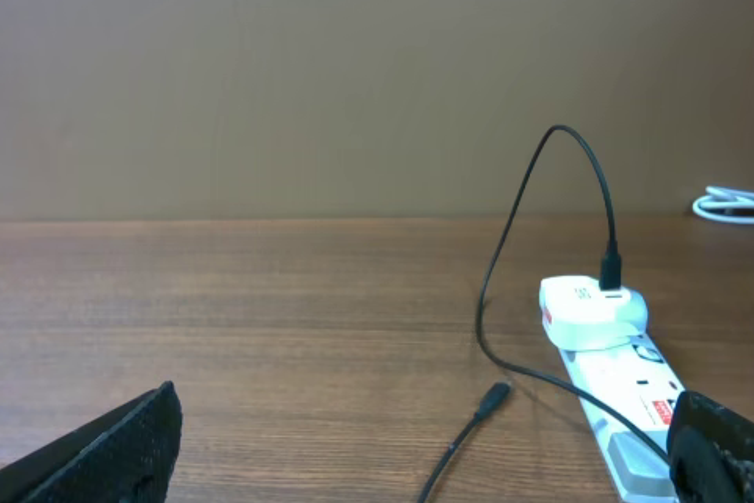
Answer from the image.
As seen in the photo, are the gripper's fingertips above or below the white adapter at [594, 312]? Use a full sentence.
In the photo, the gripper's fingertips are below the white adapter at [594, 312].
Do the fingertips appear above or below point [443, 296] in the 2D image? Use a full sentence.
The fingertips appear below point [443, 296] in the 2D image.
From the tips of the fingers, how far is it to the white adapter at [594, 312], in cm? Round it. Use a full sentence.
Measured at the fingertips, my distance to the white adapter at [594, 312] is 27 cm.
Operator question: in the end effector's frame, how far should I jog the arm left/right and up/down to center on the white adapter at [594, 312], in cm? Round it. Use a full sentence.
To line the gripper up with the white adapter at [594, 312] in its own frame, it should move 11 cm right and 12 cm down.
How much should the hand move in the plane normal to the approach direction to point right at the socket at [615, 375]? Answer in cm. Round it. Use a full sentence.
The sideways and vertical offset from the gripper's axis to the socket at [615, 375] is 12 cm right and 15 cm down.
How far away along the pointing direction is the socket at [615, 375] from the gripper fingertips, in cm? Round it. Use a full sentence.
The remaining forward travel before the fingers are even with the socket at [615, 375] is 19 cm.
